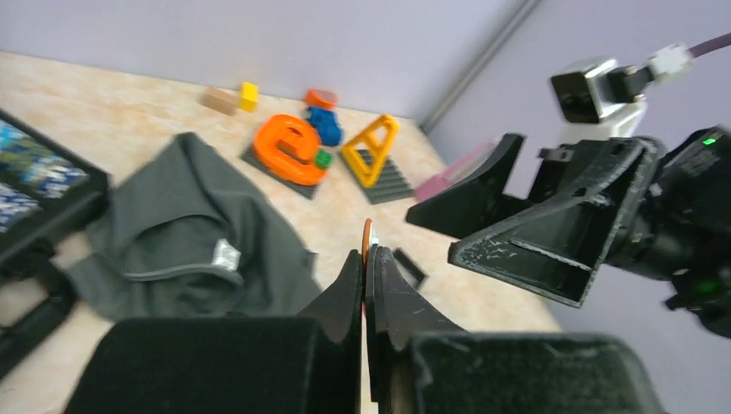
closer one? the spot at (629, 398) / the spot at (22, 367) spot at (629, 398)
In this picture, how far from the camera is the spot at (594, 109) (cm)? 25.2
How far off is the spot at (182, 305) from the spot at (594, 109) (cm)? 40.3
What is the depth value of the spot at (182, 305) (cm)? 37.7
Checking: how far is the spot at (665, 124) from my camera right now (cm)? 67.5
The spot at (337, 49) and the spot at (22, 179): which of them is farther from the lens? spot at (337, 49)
